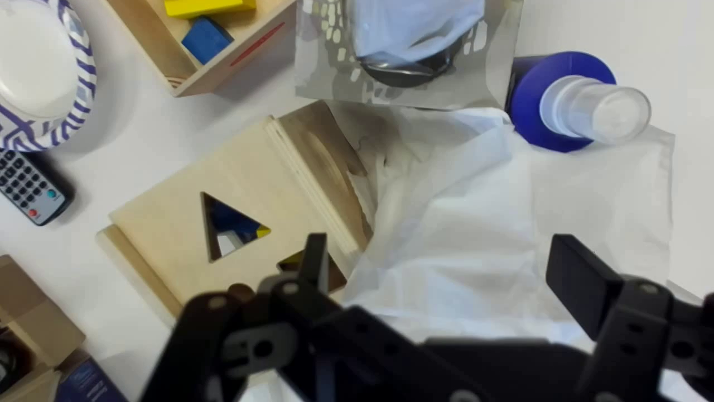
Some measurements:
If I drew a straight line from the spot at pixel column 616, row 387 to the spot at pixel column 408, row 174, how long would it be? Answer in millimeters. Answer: 190 millimeters.
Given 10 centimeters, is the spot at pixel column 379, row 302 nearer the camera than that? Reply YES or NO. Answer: NO.
